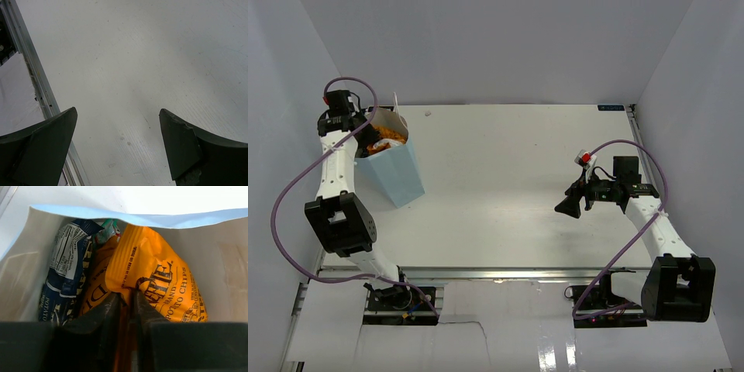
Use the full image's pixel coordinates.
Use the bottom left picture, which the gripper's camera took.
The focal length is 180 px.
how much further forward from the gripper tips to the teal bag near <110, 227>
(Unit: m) About 0.105 m.
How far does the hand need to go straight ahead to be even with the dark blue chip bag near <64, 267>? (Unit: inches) That'd be 0.9 in.
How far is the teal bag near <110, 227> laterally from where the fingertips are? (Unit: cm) Approximately 2.4 cm left.
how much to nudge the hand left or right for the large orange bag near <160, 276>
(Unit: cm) Should be 2.4 cm right.
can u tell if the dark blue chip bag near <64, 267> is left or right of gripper That's left.
